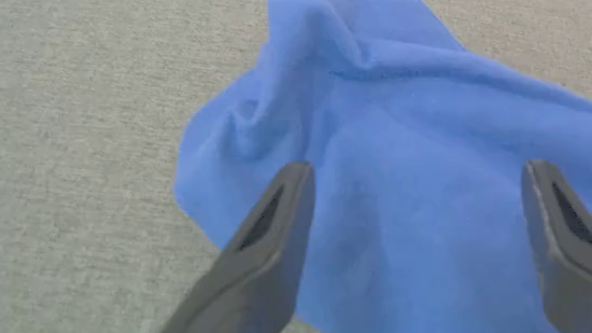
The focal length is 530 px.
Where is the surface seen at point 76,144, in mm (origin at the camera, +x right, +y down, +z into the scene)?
(-75, -9, 211)

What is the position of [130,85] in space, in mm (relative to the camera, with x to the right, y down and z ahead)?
(-63, -32, 226)

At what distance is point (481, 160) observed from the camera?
15.1 cm

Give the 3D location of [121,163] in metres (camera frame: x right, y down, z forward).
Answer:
(-0.058, -0.002, 0.203)

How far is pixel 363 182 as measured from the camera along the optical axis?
153mm

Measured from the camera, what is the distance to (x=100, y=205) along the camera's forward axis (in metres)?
0.194

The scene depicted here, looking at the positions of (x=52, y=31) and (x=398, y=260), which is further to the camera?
(x=52, y=31)

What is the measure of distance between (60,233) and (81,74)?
0.073m

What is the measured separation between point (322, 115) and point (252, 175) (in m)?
0.025

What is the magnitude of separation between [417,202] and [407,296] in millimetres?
25

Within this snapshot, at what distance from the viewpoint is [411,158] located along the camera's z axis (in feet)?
0.491

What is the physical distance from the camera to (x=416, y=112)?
0.509 feet

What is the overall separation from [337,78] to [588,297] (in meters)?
0.105

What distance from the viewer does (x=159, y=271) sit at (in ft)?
0.580

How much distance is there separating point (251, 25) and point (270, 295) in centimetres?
17.9

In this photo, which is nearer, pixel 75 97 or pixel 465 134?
pixel 465 134

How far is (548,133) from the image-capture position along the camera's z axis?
0.480 feet

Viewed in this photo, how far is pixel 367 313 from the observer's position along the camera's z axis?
0.150m

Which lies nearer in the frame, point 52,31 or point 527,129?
point 527,129

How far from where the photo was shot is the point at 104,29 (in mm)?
250

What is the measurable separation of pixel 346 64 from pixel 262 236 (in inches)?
3.06
